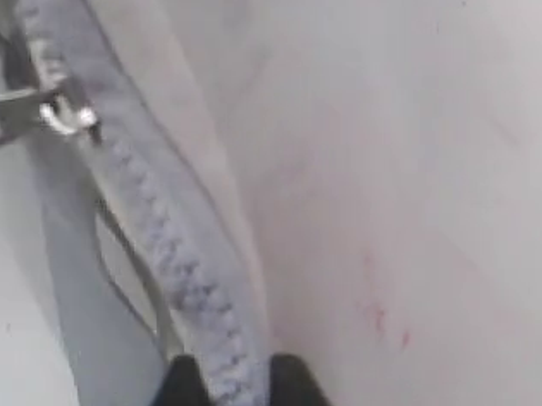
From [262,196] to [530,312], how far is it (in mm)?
94

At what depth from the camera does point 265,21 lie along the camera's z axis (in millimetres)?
296

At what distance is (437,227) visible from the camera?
0.283m

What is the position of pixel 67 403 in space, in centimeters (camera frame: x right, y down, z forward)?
(-7.3, 7.3, 30.2)

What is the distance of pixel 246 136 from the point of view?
0.291 metres

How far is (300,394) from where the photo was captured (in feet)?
0.343

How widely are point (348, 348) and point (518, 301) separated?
56 millimetres

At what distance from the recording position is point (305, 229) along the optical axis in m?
0.284

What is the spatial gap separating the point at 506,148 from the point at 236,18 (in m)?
0.102

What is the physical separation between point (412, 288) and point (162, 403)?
188mm

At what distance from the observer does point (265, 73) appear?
0.293m

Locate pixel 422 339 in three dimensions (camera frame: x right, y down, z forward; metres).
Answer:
(0.048, 0.044, 0.275)

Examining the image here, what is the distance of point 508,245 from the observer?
0.282 metres

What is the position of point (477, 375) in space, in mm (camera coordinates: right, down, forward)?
(65, 55, 272)

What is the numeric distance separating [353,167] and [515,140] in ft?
0.179

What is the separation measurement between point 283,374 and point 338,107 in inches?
7.44

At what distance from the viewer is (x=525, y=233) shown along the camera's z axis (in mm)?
283

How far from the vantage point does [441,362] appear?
0.273 metres
